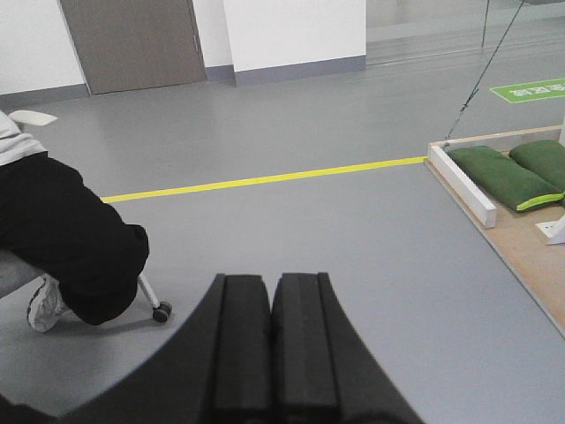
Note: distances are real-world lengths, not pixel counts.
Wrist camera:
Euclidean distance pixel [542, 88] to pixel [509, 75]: 0.28 meters
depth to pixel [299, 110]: 2.65 meters
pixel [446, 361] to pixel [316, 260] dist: 0.51 meters
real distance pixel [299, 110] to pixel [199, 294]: 1.55 meters
